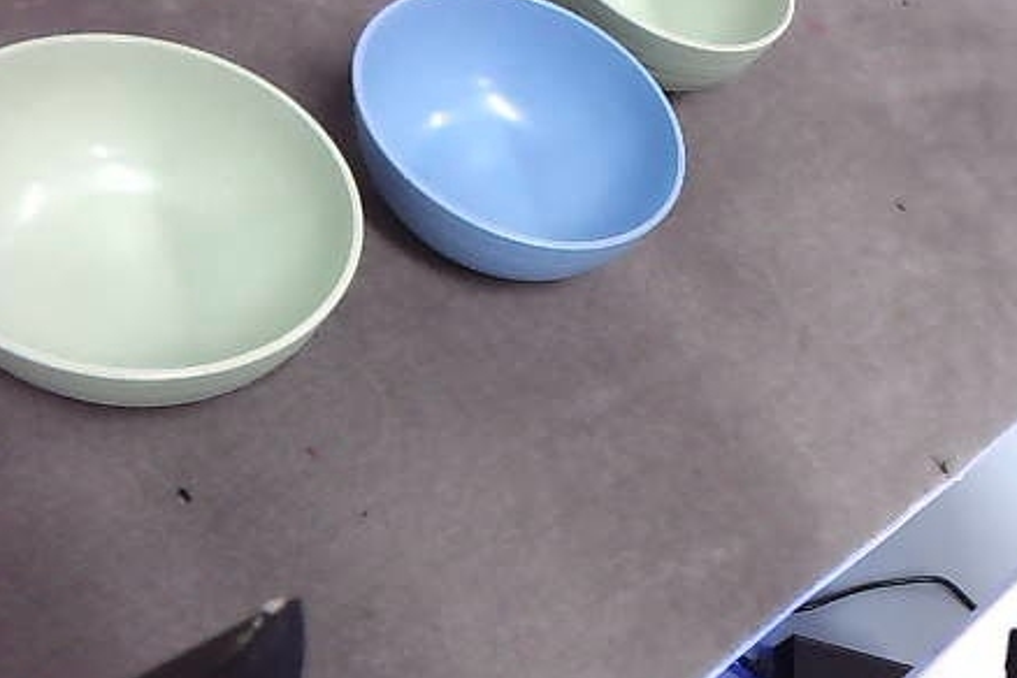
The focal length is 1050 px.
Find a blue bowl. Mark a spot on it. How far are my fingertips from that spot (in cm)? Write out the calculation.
Where the fingertips would meet: pixel (661, 632), depth ≈ 13.3 cm
Blue bowl: pixel (511, 126), depth ≈ 47.8 cm
Ahead = object depth - fingertip depth = 47.8 - 13.3 = 34.5 cm
Right of the fingertips ≈ -6.8 cm
Down from the fingertips ≈ -16.0 cm
Distance = √(ahead² + right² + down²) = √(34.5² + (-6.8)² + (-16.0)²) = 38.6 cm
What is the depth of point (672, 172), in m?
0.438
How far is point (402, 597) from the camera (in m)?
0.360
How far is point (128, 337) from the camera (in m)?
0.364
